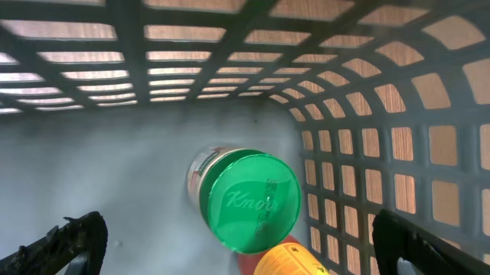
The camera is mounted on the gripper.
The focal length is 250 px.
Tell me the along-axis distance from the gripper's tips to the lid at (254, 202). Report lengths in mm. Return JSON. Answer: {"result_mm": 51}
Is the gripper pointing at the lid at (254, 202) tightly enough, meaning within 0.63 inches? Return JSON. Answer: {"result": false}
